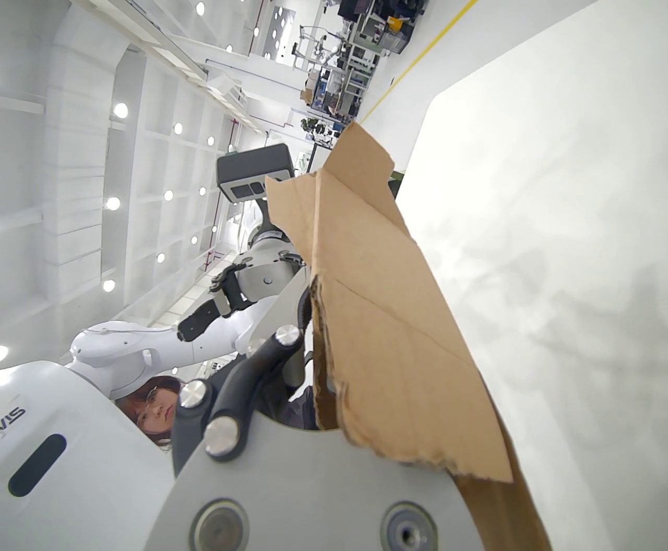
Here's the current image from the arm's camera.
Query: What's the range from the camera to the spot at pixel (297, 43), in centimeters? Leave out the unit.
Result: 498.9
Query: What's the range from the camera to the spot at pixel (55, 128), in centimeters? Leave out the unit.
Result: 300.9
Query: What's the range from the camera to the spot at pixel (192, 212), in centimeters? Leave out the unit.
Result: 629.1
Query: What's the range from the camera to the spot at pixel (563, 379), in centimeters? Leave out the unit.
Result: 18.6
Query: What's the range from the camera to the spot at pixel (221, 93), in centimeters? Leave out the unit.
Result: 496.3
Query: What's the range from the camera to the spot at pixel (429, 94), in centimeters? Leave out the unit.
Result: 192.8
